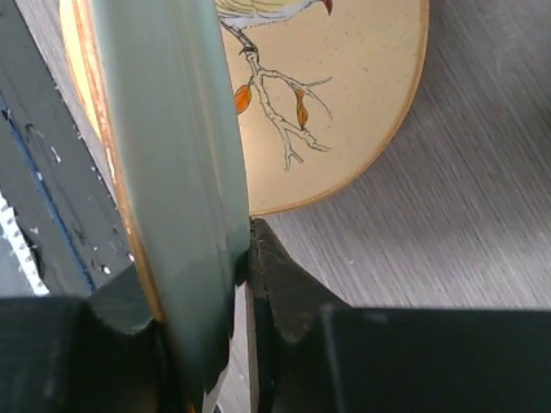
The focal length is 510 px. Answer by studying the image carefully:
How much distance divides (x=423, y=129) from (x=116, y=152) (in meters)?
0.19

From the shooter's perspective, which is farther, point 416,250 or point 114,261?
point 114,261

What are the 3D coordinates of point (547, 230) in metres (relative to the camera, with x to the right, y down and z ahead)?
(0.110, 0.009, 0.216)

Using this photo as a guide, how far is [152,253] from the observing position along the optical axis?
0.07m

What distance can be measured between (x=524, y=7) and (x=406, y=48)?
0.165ft

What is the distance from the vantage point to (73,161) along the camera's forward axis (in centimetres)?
33.7

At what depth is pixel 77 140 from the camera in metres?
0.33

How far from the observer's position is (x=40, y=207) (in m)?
0.36

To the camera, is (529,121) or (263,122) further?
(263,122)

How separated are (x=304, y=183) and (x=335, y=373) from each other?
188mm

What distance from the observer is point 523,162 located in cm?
21.2

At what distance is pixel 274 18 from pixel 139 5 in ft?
0.56

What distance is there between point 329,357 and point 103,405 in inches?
0.90

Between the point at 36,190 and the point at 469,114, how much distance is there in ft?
0.97

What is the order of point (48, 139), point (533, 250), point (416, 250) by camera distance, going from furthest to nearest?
point (48, 139)
point (416, 250)
point (533, 250)

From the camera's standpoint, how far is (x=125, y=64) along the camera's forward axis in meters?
0.06

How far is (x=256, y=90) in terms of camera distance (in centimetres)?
23.2

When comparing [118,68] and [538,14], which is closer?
[118,68]

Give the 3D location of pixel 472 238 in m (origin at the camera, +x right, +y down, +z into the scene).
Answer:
(0.085, 0.013, 0.230)

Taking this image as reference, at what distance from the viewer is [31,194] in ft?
1.20

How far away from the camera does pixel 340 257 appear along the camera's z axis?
0.864 ft

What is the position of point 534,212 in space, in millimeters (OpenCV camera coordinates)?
(105, 2, 216)

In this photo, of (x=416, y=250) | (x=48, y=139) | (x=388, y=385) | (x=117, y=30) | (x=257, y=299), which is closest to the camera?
(x=388, y=385)
